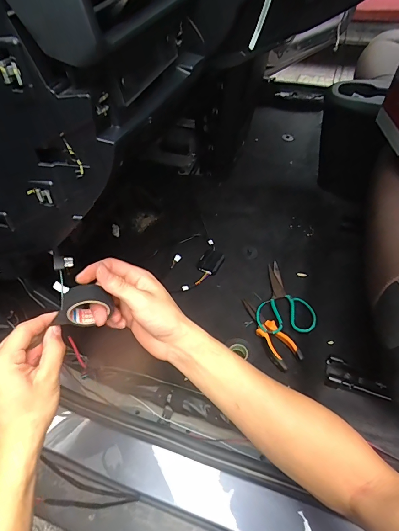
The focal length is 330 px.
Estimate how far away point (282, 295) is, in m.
0.715
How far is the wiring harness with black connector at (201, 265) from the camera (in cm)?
79.9
